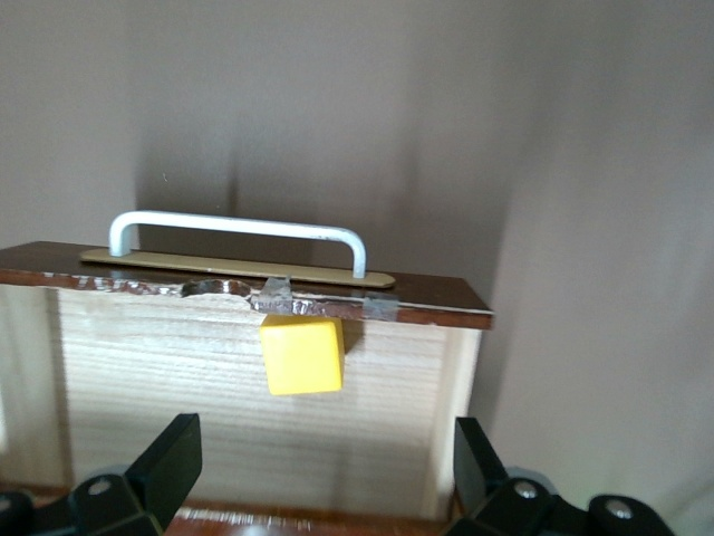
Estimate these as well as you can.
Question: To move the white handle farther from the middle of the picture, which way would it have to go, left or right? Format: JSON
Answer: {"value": "left"}

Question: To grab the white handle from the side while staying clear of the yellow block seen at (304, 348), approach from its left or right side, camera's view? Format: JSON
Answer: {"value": "left"}

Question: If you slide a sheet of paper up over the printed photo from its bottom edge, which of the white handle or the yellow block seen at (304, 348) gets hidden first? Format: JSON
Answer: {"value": "the yellow block"}

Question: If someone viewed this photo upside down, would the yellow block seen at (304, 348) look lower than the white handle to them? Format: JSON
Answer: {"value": "no"}

